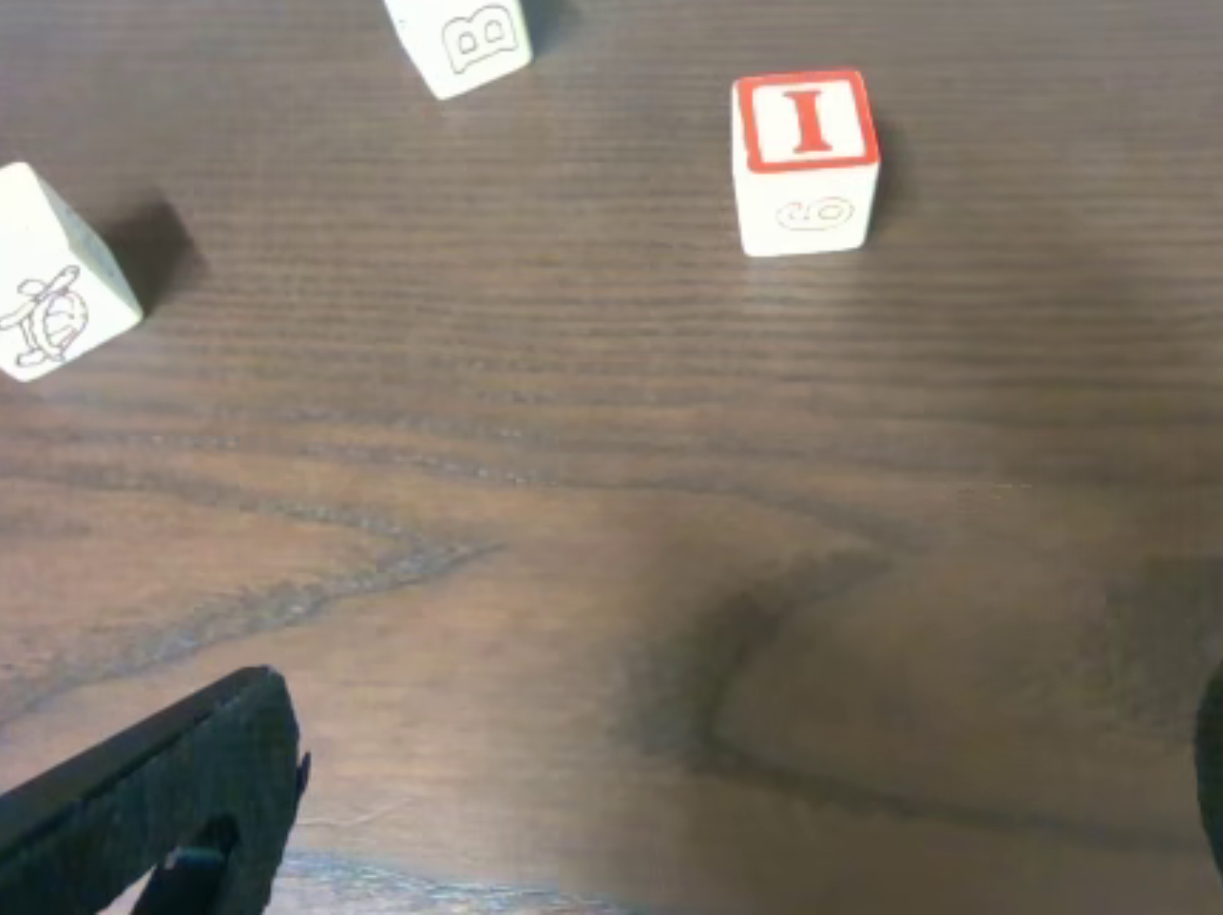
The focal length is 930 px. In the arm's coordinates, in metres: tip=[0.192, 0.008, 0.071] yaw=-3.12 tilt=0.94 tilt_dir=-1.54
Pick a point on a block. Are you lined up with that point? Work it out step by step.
Block: at (15, 277)
Going straight down, the gripper lands at: (738, 816)
Error right in the picture ≈ -0.151 m
Error up in the picture ≈ 0.098 m
Picture right, in the arm's axes = (cos(yaw), sin(yaw)) = (cos(-3.12), sin(-3.12)) = (-1.000, -0.022)
Picture up, in the arm's axes = (-sin(yaw), cos(yaw)) = (0.022, -1.000)
Move = error right * picture right + error up * picture up = -0.151 * (-1.000, -0.022) + 0.098 * (0.022, -1.000) = (0.153, -0.095) m
Goal = tip + move = (0.192, 0.008) + (0.153, -0.095) = (0.345, -0.087) m
Length of the move = sqrt(0.153^2 + (-0.095)^2) = 0.180 m
Lined up (within 0.02 m)? 0.180 >= 0.02, so no
